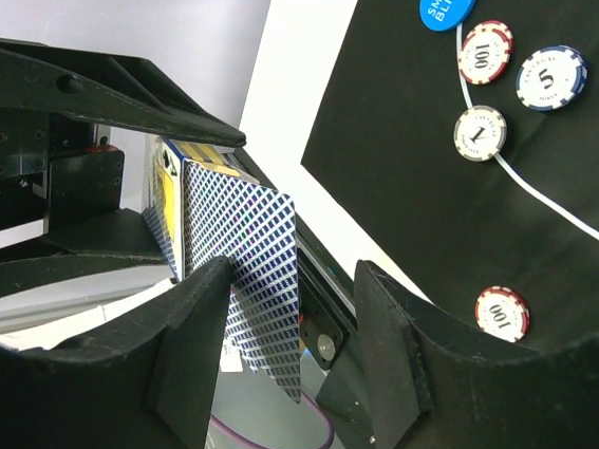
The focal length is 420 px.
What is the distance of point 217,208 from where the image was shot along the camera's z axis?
15.4 centimetres

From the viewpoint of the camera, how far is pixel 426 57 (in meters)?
0.351

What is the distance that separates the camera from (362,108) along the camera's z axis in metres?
0.419

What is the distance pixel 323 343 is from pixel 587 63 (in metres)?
0.372

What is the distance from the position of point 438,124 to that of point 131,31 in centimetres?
41.2

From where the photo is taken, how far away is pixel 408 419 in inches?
3.17

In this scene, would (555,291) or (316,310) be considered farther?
(316,310)

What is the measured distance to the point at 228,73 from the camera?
62.6 centimetres

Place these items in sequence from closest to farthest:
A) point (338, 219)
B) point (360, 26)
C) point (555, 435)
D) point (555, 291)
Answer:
point (555, 435)
point (555, 291)
point (360, 26)
point (338, 219)

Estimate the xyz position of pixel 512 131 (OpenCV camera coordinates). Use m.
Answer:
(0.155, -0.067, 0.297)

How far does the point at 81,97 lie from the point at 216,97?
0.487 metres

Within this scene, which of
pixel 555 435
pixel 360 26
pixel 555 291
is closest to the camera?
pixel 555 435

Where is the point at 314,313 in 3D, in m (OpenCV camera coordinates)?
(0.018, 0.106, 0.503)

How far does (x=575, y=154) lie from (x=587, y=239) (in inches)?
2.17

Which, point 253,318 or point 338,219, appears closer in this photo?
point 253,318

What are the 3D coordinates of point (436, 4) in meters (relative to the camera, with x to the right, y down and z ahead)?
(0.112, -0.179, 0.332)

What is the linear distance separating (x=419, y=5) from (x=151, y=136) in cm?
26.7

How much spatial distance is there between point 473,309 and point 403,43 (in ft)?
0.784

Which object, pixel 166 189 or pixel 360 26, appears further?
pixel 360 26

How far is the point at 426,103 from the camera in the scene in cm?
35.6

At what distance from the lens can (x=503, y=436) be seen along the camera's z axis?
0.169 feet

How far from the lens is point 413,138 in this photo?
371 mm

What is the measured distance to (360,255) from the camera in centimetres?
44.3
